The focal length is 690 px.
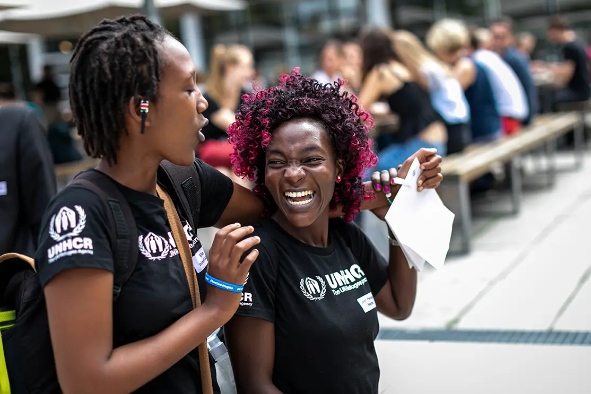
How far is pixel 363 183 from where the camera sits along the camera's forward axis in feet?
8.05

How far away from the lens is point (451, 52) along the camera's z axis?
26.5 feet

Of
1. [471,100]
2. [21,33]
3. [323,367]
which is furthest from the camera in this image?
[21,33]

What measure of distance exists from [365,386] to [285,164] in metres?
0.73

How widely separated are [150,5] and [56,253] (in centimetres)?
462

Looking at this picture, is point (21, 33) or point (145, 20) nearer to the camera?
point (145, 20)

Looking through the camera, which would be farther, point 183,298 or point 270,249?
point 270,249

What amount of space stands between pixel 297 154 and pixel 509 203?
6.71 metres

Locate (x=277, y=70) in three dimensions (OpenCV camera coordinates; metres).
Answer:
(-0.43, -3.08, 16.62)

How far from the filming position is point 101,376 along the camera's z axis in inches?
57.8

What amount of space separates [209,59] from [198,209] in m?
17.9

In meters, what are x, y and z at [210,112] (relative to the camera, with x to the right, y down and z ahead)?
(-0.83, -0.83, 6.68)

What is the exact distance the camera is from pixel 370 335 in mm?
2156

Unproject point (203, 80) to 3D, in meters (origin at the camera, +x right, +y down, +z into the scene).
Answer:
(-1.66, -2.11, 12.40)

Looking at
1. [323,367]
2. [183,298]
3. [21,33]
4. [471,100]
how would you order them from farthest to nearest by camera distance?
[21,33]
[471,100]
[323,367]
[183,298]

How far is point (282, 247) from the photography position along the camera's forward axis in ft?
7.04

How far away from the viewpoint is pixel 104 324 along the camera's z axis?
147 cm

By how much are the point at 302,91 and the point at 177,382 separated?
1055mm

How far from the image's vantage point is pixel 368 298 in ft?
7.22

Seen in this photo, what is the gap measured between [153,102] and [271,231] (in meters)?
0.70

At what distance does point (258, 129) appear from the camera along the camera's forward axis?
2.24 meters

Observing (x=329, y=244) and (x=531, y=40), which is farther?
(x=531, y=40)

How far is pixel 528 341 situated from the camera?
4094 mm
